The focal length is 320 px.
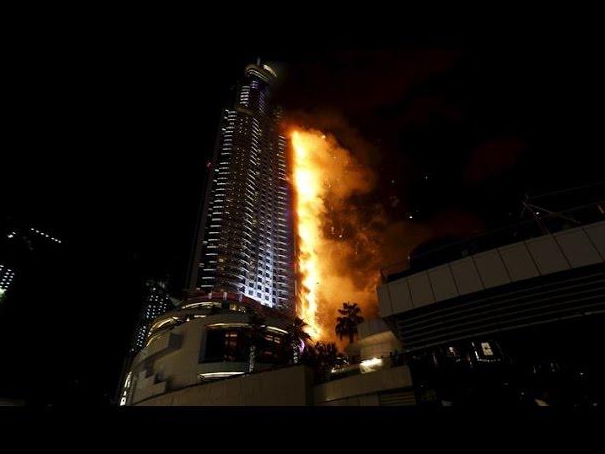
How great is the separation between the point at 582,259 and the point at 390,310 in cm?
857

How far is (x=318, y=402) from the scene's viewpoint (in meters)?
24.7

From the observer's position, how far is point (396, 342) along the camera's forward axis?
32129 mm

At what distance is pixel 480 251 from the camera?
17213 mm

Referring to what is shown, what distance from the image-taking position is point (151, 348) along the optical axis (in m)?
53.6

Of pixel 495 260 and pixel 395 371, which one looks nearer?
pixel 495 260

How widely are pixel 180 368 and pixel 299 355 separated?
21446 mm

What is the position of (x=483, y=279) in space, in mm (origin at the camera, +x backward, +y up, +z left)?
(-15024, -2485, -8543)

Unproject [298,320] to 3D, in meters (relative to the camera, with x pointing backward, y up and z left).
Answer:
(-62.40, -18.42, 0.79)

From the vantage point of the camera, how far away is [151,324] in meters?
64.0

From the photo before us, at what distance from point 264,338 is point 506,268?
4736 centimetres

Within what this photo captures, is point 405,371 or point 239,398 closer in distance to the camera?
point 405,371

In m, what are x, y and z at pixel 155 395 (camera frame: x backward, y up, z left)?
(-43.63, -23.26, 20.28)

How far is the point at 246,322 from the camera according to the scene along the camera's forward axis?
178ft

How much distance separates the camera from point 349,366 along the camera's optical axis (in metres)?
24.9

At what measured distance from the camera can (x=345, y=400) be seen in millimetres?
23032

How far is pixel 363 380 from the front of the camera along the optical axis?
2264cm

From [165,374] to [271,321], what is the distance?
19089 mm

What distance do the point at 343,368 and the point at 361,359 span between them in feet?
38.6

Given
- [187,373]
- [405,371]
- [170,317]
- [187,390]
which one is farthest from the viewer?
[170,317]

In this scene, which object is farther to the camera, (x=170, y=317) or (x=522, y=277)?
(x=170, y=317)

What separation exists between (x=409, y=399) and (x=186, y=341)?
4047cm

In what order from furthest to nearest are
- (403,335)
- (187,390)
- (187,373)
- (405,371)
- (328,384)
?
(187,373), (187,390), (328,384), (405,371), (403,335)
